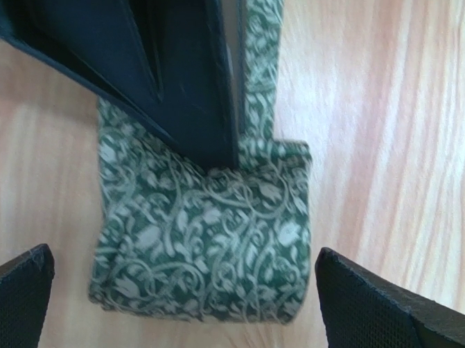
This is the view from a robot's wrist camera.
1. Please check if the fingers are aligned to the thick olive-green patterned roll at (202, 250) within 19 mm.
yes
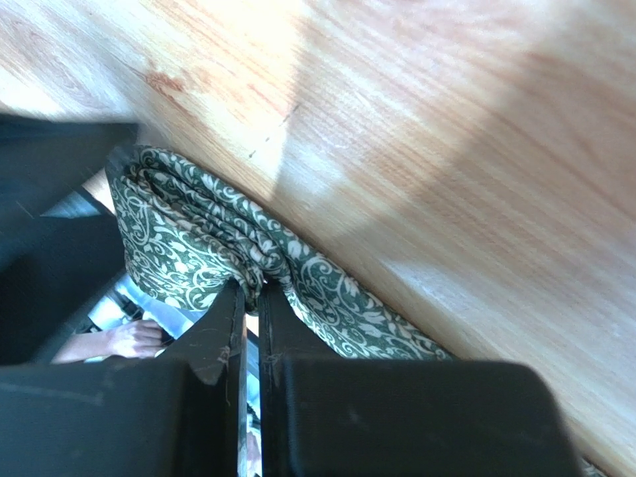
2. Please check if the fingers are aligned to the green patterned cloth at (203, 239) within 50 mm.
yes
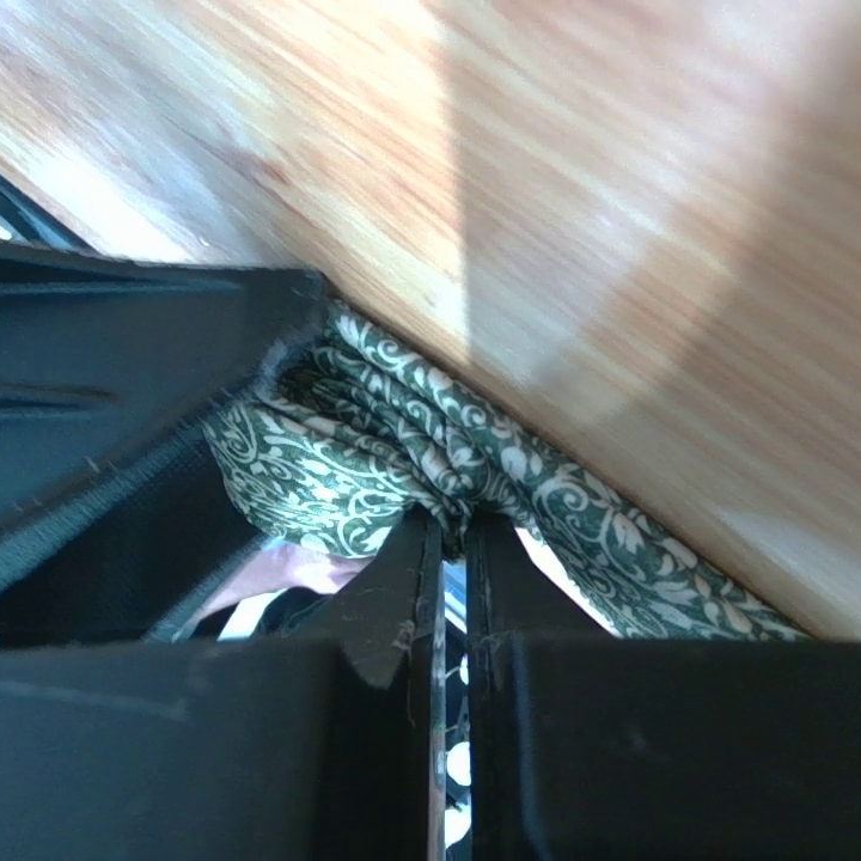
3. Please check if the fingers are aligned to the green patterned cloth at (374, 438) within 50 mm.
yes
